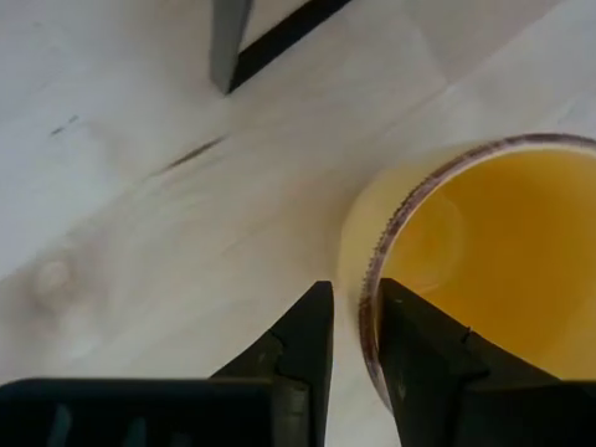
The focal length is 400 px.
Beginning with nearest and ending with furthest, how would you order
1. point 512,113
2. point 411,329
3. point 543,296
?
point 411,329 < point 543,296 < point 512,113

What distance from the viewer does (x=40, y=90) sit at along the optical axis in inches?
6.37

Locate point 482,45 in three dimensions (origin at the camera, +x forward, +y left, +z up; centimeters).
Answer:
(21.0, -9.7, 9.4)

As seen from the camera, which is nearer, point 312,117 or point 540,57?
point 312,117

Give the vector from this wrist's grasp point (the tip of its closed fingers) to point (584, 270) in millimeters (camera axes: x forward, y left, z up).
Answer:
(26, -86, 4)

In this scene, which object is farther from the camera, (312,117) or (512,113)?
(512,113)

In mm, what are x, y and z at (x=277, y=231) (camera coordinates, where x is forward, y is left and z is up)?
(193, 10, -4)

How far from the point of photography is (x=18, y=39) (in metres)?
0.158

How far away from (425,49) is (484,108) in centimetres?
4.7

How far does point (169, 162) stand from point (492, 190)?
0.452ft

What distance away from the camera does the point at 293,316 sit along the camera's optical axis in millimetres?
79

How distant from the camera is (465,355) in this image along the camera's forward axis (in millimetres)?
63

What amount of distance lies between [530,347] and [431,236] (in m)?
0.065

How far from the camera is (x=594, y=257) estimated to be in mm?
131

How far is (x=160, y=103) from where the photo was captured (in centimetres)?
17.4

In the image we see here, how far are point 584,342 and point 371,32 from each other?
15.8 cm

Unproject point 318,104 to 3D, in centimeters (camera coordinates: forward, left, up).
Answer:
(19.1, -1.0, 5.6)

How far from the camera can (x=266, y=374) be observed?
0.057 meters

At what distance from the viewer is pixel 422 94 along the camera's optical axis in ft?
0.670

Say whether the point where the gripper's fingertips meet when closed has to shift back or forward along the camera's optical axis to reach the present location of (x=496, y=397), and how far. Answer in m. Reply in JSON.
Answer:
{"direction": "back", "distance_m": 0.065}

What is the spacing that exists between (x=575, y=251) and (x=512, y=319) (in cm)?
3.5

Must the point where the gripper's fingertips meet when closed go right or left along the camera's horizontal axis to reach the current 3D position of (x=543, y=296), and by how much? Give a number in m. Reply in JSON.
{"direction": "right", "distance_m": 0.079}

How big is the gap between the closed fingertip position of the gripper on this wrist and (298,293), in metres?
0.093

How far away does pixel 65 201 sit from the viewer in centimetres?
16.9

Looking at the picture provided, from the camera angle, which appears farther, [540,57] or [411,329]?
[540,57]

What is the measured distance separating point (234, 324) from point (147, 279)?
0.148ft

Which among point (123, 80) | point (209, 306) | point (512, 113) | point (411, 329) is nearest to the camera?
point (411, 329)
